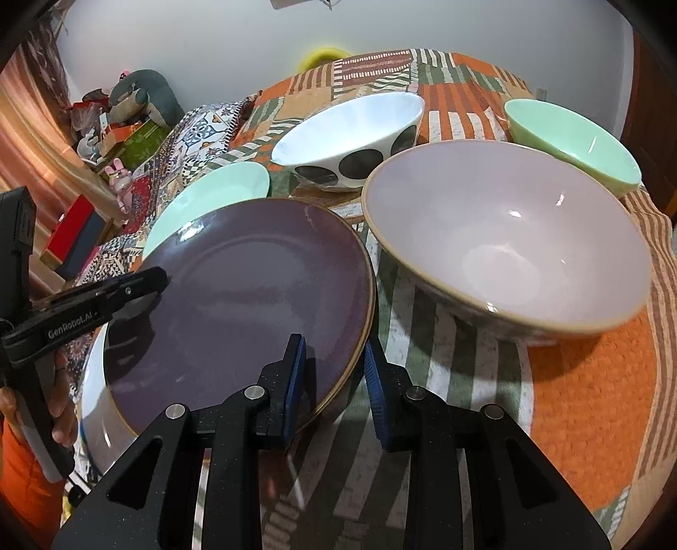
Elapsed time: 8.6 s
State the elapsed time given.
8.6 s
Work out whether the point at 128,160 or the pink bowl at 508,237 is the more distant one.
The point at 128,160 is farther.
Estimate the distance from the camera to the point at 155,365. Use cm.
About 14.0 cm from the camera.
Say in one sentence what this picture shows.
A gripper's-eye view shows a dark purple plate between black grippers, with colorful bowls and plates around it on a patterned cloth.
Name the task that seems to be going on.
Handling plates and bowls with grippers
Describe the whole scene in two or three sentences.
Several bowls and plates sit on a surface covered with a patterned, striped cloth in orange, green and cream. Black gripper jaws with blue tips are at a dark purple plate, and another black device held by a hand reaches in from the left. Toys and other items are piled in the background near a curtain and a pale wall.
